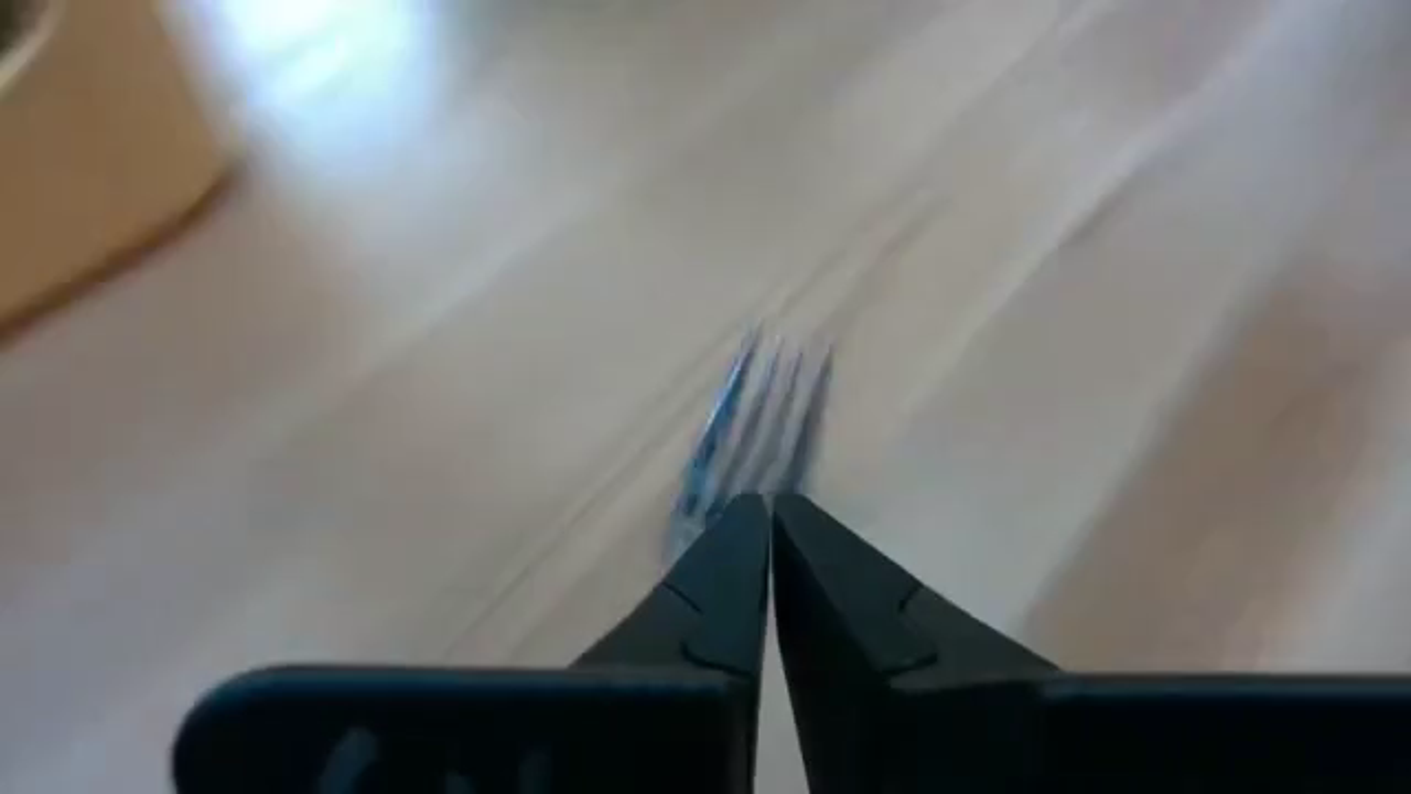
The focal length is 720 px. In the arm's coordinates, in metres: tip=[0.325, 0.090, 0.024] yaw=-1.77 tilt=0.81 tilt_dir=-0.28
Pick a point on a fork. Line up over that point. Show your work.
Fork: at (752, 455)
Where the gripper would land: (748, 577)
Offset right in the picture ≈ 0.001 m
Offset up in the picture ≈ 0.026 m
Picture right, in the arm's axes = (cos(yaw), sin(yaw)) = (cos(-1.77), sin(-1.77)) = (-0.198, -0.980)
Picture up, in the arm's axes = (-sin(yaw), cos(yaw)) = (0.980, -0.198)
Move = offset right × picture right + offset up × picture up = 0.001 × (-0.198, -0.980) + 0.026 × (0.980, -0.198) = (0.025, -0.006) m
Target = tip + move = (0.325, 0.090) + (0.025, -0.006) = (0.350, 0.084) m
Length of the move = √(0.025² + (-0.006)²) = 0.026 m
Lined up already (within 0.02 m)? 0.026 ≥ 0.02, so no
